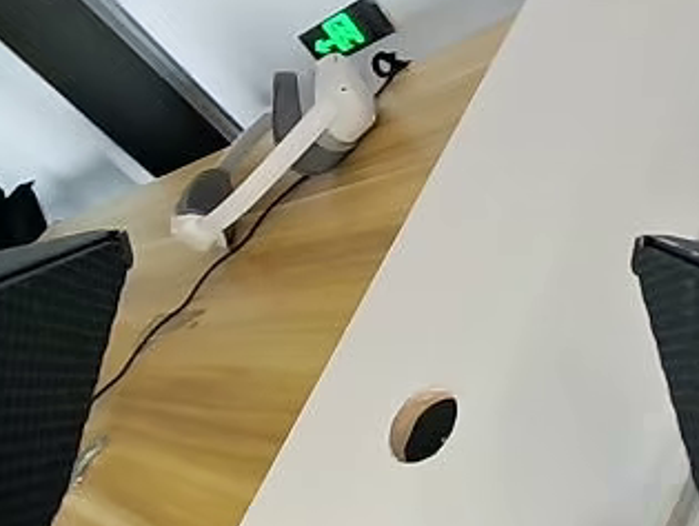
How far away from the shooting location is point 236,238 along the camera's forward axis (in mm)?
817

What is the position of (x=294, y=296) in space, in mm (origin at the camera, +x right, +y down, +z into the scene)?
(-49, 29, 612)

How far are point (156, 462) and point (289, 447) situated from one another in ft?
0.57

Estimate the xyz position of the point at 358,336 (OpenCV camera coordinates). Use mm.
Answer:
(7, 52, 484)

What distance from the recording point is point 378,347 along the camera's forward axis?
18.01 inches

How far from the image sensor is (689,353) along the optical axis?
8.3 cm

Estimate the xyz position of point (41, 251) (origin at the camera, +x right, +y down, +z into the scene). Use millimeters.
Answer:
(-38, -2, 86)

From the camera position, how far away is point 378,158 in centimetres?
71.0

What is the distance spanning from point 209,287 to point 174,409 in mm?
184

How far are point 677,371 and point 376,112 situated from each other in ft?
2.43

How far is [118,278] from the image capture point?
98mm

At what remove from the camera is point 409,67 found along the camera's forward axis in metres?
0.83

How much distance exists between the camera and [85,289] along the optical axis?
0.09m

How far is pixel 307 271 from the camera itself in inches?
24.91

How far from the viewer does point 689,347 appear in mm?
83

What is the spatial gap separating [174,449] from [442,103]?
419mm

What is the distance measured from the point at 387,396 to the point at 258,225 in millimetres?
423
